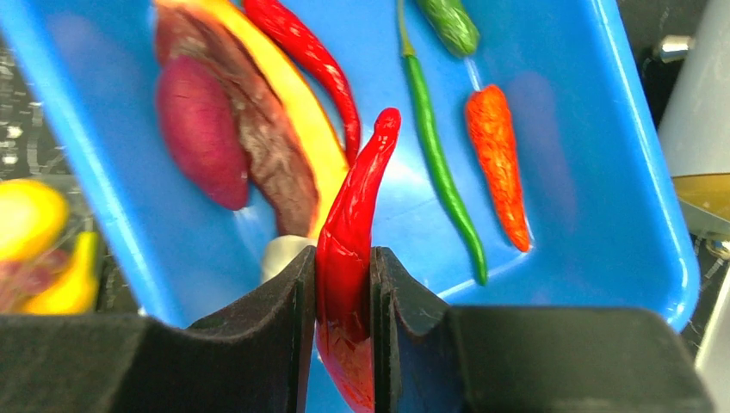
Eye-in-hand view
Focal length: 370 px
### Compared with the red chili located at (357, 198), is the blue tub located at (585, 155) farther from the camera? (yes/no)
Yes.

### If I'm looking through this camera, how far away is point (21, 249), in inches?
10 in.

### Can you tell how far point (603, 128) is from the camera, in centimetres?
Maybe 23 cm.

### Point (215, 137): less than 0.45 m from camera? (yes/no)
Yes.

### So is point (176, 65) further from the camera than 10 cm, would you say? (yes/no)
Yes.

